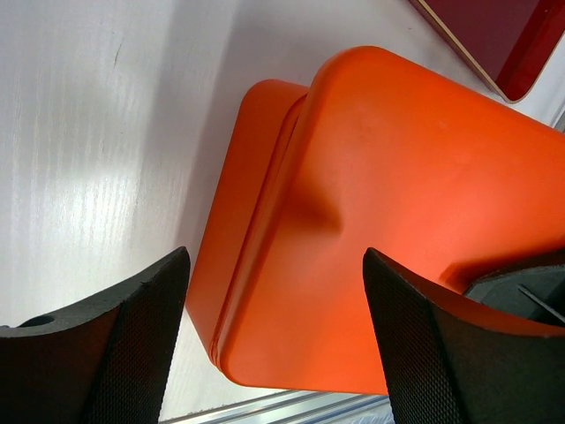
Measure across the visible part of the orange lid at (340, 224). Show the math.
Actual span ≈ 17.2 cm
Edges: (217, 190), (495, 269)
Apparent span = √((495 − 217)² + (269 − 190)²) = 289 px
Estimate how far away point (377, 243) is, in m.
0.170
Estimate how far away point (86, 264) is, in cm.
20.1
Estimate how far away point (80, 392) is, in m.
0.068
